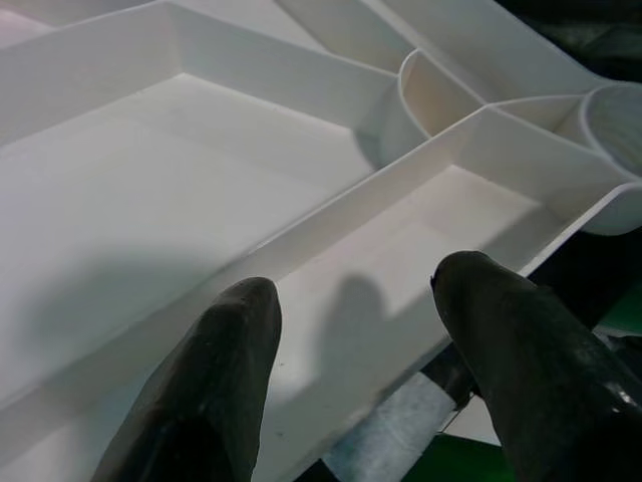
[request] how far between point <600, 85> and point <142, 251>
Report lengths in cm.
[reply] Somewhere around 21.1cm.
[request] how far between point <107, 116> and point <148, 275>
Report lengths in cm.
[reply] Somewhere around 8.7cm.
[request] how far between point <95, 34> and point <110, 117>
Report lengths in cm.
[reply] Somewhere around 3.3cm.
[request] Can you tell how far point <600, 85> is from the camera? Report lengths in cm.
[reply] Close to 18.7cm.
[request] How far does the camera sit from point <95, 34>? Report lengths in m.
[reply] It's roughly 0.163m from the lens.
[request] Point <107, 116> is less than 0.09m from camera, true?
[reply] no
